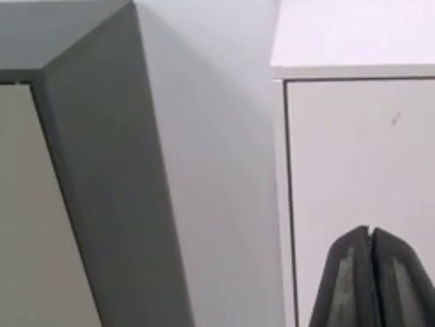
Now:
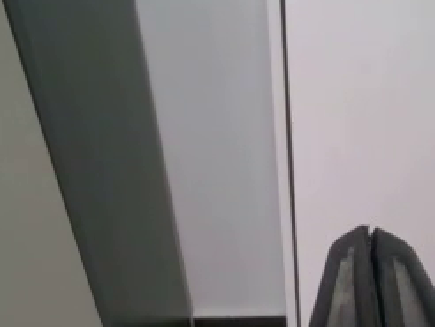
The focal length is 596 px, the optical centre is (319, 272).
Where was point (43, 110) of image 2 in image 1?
[107, 322]
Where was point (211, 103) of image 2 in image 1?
[229, 246]
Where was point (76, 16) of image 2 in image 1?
[129, 230]
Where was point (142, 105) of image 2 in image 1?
[172, 257]
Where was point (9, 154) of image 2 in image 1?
out of view
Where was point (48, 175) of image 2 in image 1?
out of view
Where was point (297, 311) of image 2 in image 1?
out of view
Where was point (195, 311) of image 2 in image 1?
out of view
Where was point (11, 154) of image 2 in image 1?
out of view
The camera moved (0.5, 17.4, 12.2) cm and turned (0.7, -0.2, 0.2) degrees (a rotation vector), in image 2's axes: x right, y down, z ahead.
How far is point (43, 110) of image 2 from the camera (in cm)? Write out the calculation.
Same point in image 1: (107, 322)
Lens distortion: small
Corrected for the turn = (107, 322) rotated by (-0.7, 0.2, -0.2) degrees = (109, 330)
Shift in y = 330 - 110 = 220 px
Pixels from centre = 330 - 272 = 58 px
Depth = (focal length · move down - pixels from centre · move ahead) / shift = (596 · 17.4 - 58 · 12.2) / 220 = (10370.4 - 707.6) / 220 = 9662.8 / 220 = 43.9 cm
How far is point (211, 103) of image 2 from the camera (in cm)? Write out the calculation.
Same point in image 1: (229, 246)
Lens distortion: small
Corrected for the turn = (229, 246) rotated by (-0.7, 0.2, -0.2) degrees = (231, 254)
Shift in y = 254 - 103 = 151 px
Pixels from centre = 254 - 272 = -18 px
Depth = (focal length · move down - pixels from centre · move ahead) / shift = (596 · 17.4 - (-18) · 12.2) / 151 = (10370.4 - (-219.6)) / 151 = 10590 / 151 = 70.1 cm
